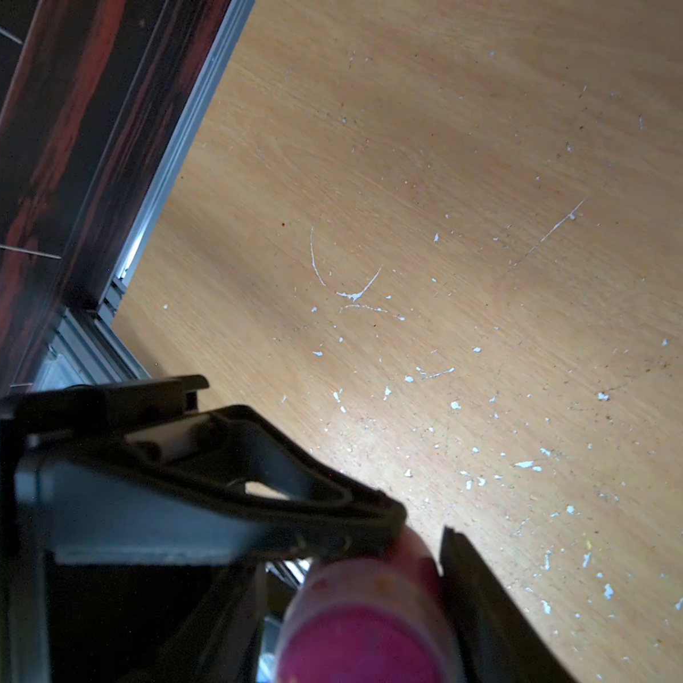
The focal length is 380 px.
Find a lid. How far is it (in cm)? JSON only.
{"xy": [364, 638], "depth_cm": 6.4}
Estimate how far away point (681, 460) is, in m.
0.28
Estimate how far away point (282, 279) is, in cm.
44.1
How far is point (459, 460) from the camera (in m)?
0.35
